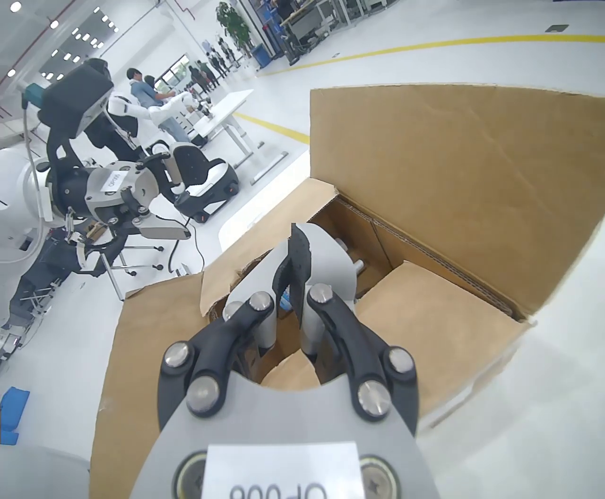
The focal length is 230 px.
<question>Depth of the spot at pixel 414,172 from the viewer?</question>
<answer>0.18 metres</answer>
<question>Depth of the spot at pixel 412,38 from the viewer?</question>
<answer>2.30 metres</answer>
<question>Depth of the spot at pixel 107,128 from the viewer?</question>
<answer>1.79 metres</answer>
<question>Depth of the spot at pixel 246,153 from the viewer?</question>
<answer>2.70 metres</answer>
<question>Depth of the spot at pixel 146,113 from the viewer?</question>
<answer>1.75 metres</answer>
